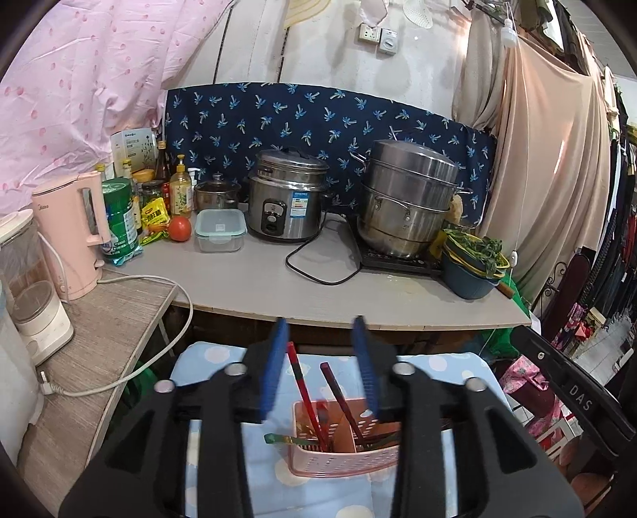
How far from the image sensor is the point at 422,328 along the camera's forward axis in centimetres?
52.4

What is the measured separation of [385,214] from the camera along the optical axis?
2.105 ft

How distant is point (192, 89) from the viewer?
0.704 metres

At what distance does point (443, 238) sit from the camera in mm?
731

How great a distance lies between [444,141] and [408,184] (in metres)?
0.506

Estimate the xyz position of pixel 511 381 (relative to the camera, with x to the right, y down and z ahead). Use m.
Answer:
(0.788, 0.506, 0.675)

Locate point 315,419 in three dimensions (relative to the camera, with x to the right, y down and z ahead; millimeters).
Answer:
(-5, 170, 219)

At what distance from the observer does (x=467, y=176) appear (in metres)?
0.856

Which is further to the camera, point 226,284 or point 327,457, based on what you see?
point 226,284

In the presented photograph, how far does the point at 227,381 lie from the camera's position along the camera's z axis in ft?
0.221

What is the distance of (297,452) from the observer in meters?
0.189

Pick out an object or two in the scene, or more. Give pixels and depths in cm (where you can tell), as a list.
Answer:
- grey counter (358, 295): 58.9 cm
- pink perforated utensil basket (342, 458): 18.8 cm
- rice cooker (285, 195): 66.3 cm
- pink kettle (74, 235)
- blue dotted cloth (207, 359): 39.4 cm
- food box (219, 229): 61.9 cm

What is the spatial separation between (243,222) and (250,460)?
60.2 cm

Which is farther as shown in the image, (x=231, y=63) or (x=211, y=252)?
(x=231, y=63)

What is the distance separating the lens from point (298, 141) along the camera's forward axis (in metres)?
0.852

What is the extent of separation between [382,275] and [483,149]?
77.7 cm

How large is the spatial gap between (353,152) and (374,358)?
92.6 cm

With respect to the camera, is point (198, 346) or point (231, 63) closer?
point (198, 346)
